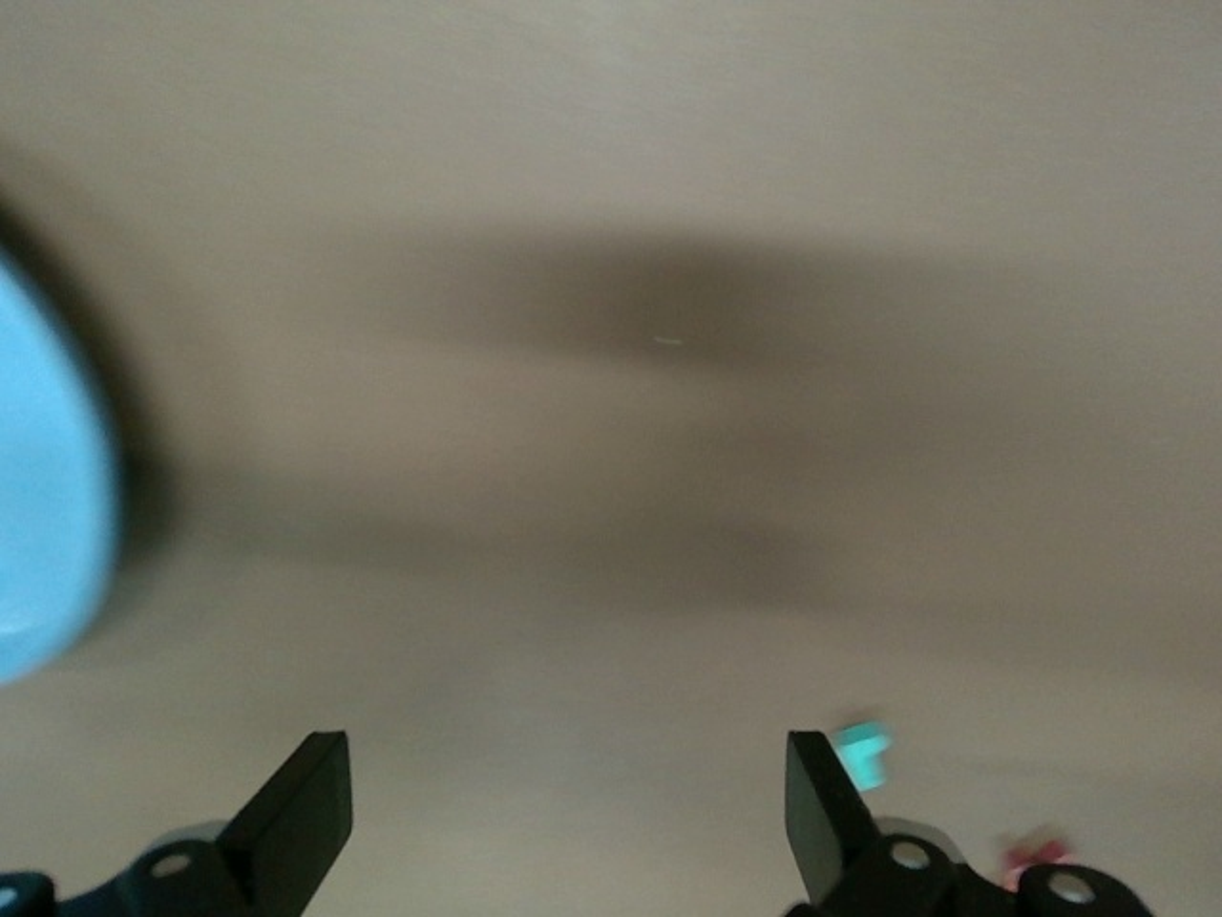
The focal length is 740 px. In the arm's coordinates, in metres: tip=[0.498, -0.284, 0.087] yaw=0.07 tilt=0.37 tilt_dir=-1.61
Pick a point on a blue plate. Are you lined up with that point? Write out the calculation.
Blue plate: pixel (58, 440)
Spot straight below the gripper: (595, 534)
Gap right in the picture ~ -0.166 m
Gap up in the picture ~ 0.039 m
Picture right, in the arm's axes = (cos(yaw), sin(yaw)) = (cos(0.07), sin(0.07)) = (0.998, 0.070)
Picture up, in the arm's axes = (-sin(yaw), cos(yaw)) = (-0.070, 0.998)
Move = gap right * picture right + gap up * picture up = -0.166 * (0.998, 0.070) + 0.039 * (-0.070, 0.998) = (-0.168, 0.027) m
Target = tip + move = (0.498, -0.284) + (-0.168, 0.027) = (0.330, -0.257) m
Length of the move = sqrt((-0.168)**2 + 0.027**2) = 0.170 m
Lined up (within 0.02 m)? 0.170 >= 0.02, so no
